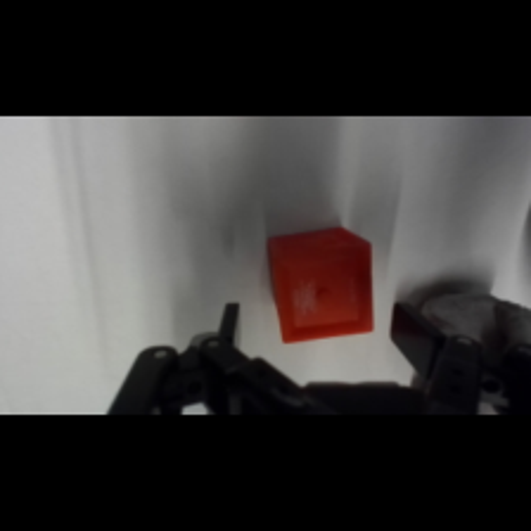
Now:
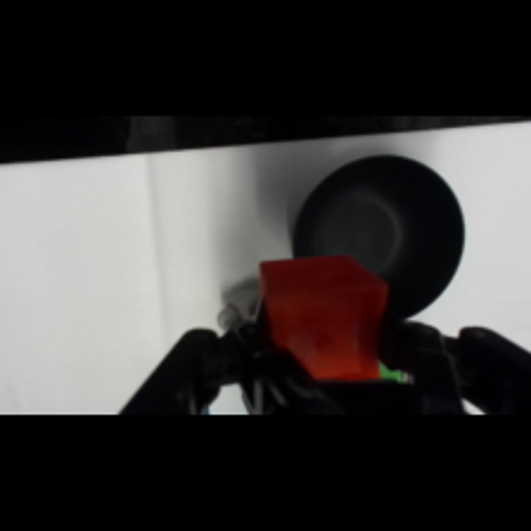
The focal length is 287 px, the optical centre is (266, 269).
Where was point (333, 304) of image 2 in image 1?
moved
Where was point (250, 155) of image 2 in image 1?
out of view
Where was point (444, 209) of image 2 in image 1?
out of view
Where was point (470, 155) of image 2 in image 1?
out of view
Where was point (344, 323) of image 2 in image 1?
moved
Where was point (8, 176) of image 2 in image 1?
out of view
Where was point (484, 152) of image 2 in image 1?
out of view
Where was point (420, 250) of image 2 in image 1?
out of view
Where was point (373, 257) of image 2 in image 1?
out of view
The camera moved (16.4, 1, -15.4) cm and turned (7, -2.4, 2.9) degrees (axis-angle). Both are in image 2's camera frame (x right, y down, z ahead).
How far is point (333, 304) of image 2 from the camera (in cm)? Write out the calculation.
Match in image 1: it moved, so can't triangulate
Estimated depth ≈ 12.1 cm
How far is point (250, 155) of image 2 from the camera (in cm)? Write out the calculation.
Match in image 1: out of view, so can't triangulate
Estimated depth ≈ 33.5 cm
